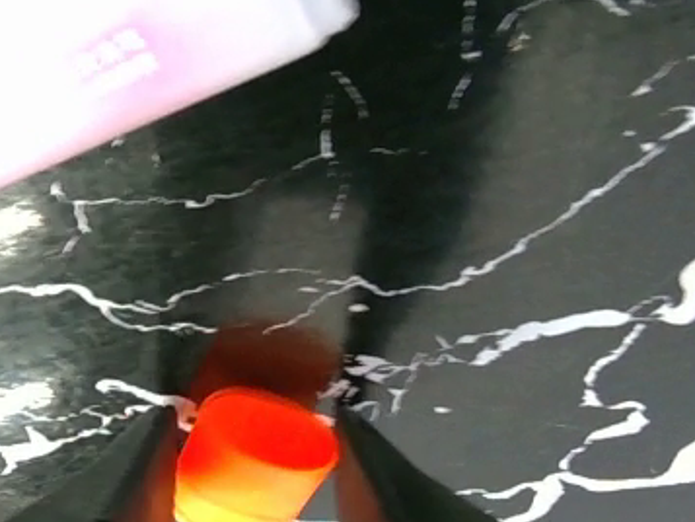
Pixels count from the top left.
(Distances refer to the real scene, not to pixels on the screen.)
The straight-line distance between point (88, 435) and point (195, 265) is 5.8 centimeters.
Of the two, point (195, 265) and point (88, 435), the farther is point (88, 435).
The range from the camera to point (96, 8) is 7.8 centimeters.
Point (294, 36) is at a depth of 8.1 centimeters.
Seen from the camera, point (606, 341) lies at a depth of 13.2 centimeters.
Point (606, 341) and point (96, 8) sit about 9.6 centimeters from each other.
